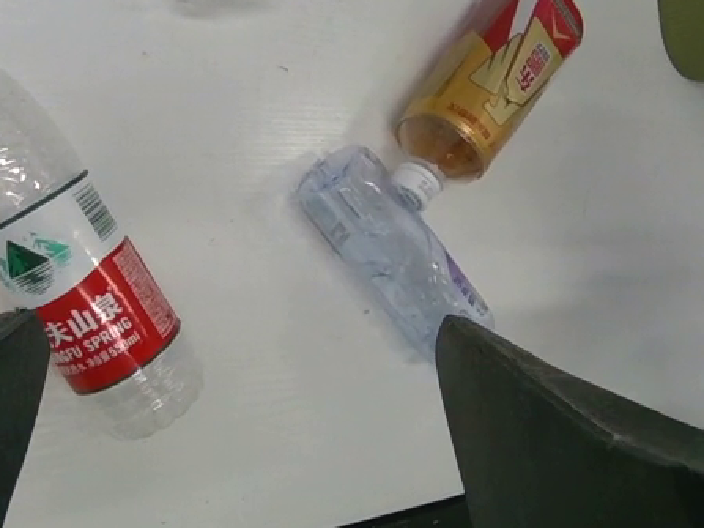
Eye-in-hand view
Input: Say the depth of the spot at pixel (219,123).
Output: It's roughly 40.1cm from the lens.
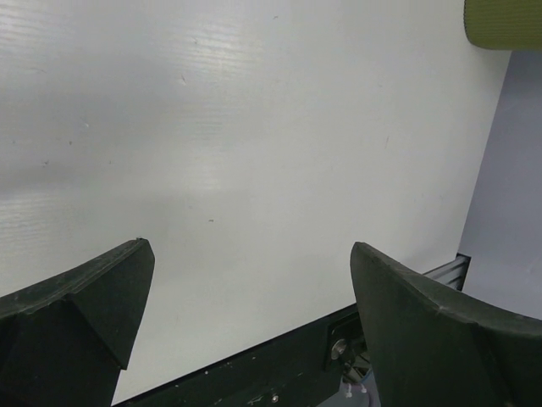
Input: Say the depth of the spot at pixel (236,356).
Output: It's roughly 36.3cm from the lens.
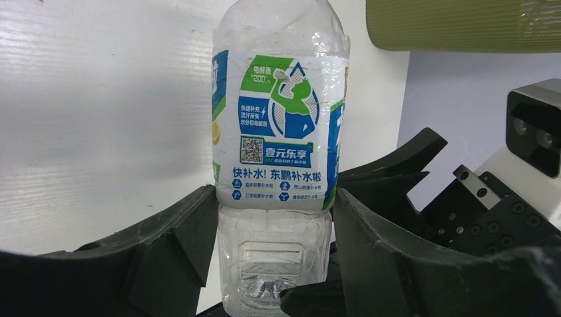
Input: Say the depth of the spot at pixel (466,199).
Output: It's roughly 18.4cm from the lens.
